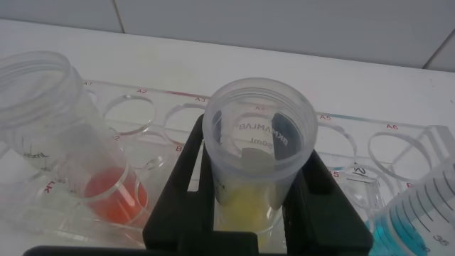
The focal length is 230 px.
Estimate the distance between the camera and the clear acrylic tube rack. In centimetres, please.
19.5 cm
